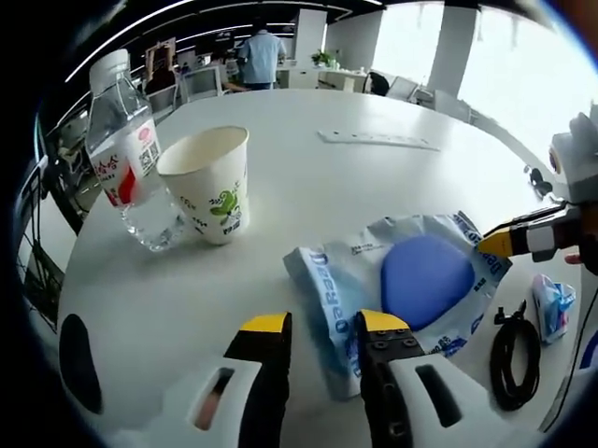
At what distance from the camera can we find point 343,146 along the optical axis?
0.302 metres

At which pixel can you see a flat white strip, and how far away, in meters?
(374, 141), 0.333 meters

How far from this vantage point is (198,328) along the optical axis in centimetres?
10.9

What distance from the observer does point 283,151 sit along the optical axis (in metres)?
0.272

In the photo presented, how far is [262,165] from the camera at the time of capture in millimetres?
243

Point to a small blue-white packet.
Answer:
(551, 308)

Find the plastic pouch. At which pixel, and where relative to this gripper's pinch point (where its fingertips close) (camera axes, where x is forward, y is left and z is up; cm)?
(351,282), offset (1.3, -2.7, 1.3)

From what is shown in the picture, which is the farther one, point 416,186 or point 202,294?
point 416,186

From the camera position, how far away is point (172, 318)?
0.108 meters

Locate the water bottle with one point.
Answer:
(126,154)

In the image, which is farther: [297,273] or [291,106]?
[291,106]

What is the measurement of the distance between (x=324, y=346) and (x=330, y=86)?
490.8 centimetres

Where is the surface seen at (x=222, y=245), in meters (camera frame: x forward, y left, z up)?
(0.158, 0.082, -0.013)

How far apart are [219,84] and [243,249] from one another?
2236 millimetres

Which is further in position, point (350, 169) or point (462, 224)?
point (350, 169)

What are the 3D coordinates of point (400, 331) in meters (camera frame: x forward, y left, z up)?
(0.081, -0.040, -0.050)

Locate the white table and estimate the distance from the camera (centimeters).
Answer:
(374,177), 24.8 centimeters

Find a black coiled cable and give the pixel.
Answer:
(509, 350)

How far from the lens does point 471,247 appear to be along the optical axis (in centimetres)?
16.9

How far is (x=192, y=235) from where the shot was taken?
160mm

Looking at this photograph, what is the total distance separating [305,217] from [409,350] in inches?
5.79

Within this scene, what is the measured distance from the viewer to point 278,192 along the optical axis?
0.686 ft

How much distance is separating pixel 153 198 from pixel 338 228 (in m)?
0.235
